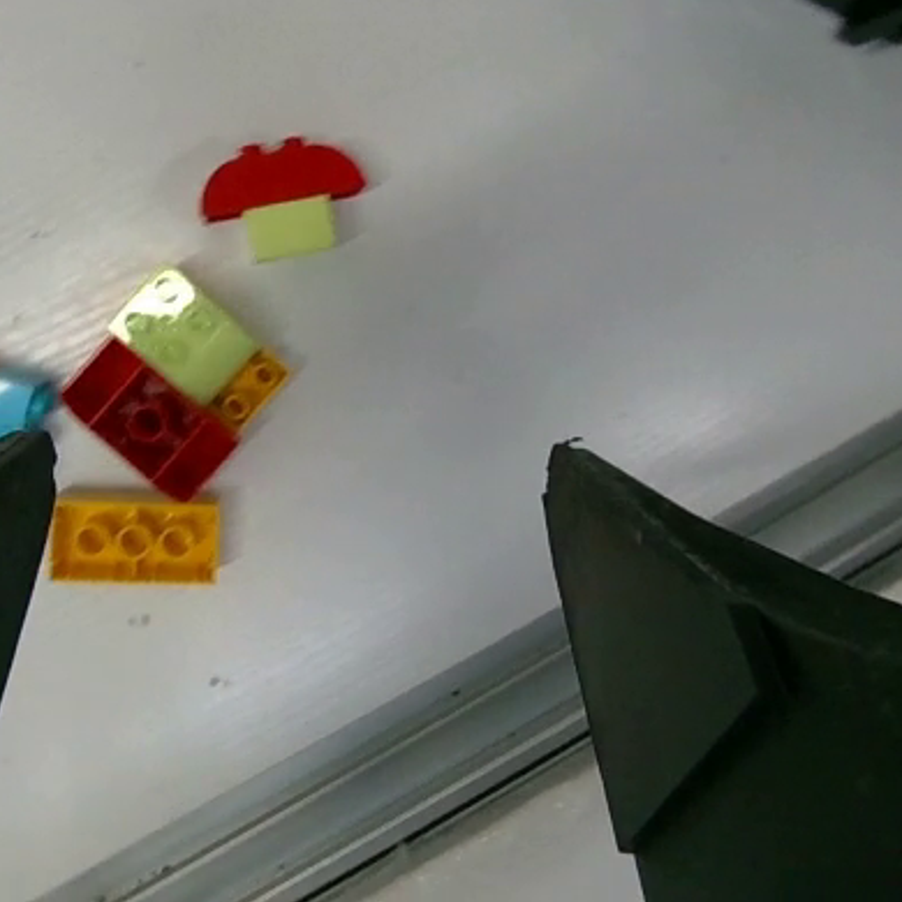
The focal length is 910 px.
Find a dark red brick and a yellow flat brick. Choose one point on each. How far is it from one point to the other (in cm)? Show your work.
Dark red brick: at (149, 415), depth ≈ 33.1 cm
Yellow flat brick: at (135, 535), depth ≈ 35.0 cm
Offset in the image plane ≈ 4.8 cm
Depth offset = 35.0 - 33.1 = 1.9 cm
Straight-line distance = √(offset in the image plane² + depth offset²) = √(4.8² + 1.9²) = 5.2 cm
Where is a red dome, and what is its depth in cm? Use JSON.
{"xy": [281, 179], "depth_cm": 33.5}
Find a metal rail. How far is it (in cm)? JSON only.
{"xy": [516, 722], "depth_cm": 40.3}
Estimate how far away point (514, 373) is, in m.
0.381
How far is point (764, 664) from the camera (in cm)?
7.3
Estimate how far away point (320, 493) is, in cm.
37.6
